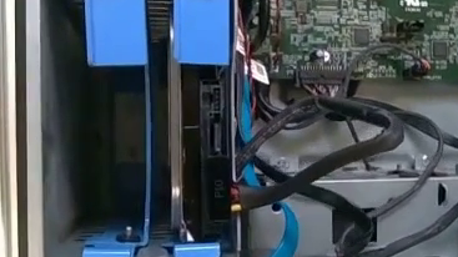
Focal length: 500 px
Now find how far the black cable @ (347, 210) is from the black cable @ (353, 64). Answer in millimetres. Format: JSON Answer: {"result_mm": 119}
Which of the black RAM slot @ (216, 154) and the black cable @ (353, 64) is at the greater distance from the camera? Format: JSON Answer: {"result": "black cable"}
